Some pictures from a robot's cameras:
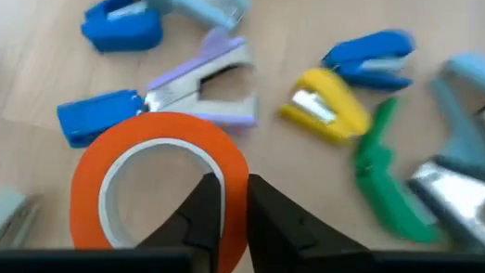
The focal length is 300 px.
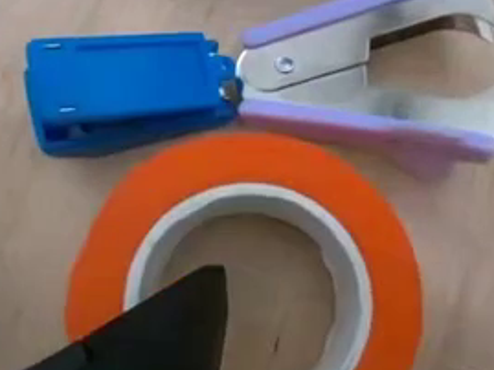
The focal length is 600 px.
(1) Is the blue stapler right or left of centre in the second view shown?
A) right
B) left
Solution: B
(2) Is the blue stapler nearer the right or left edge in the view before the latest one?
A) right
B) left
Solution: A
